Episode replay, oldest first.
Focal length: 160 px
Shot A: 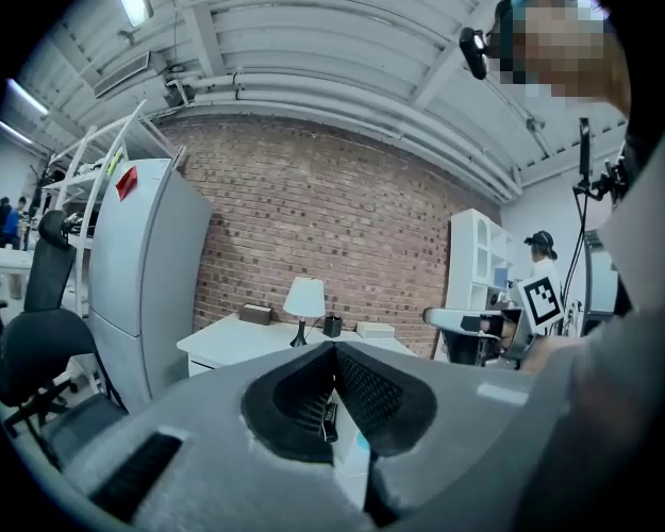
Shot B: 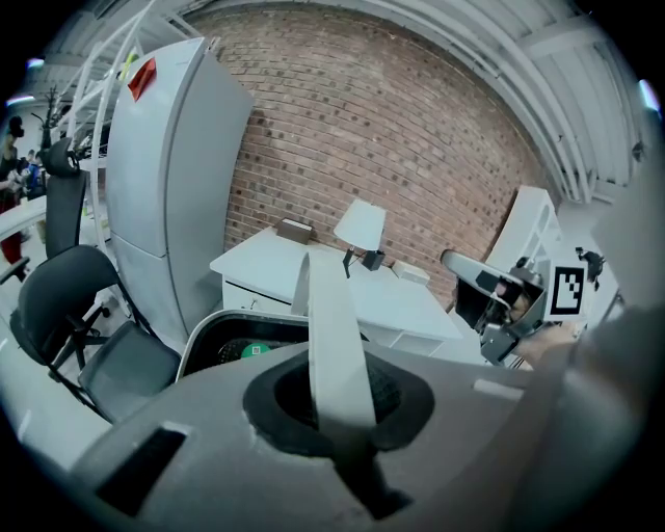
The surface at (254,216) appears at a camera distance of 1001 mm.
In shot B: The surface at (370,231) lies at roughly 615 mm from the camera.
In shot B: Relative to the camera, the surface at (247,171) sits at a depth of 865 mm.
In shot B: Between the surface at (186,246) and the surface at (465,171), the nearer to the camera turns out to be the surface at (186,246).
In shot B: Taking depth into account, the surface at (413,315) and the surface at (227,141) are 1309 mm apart.
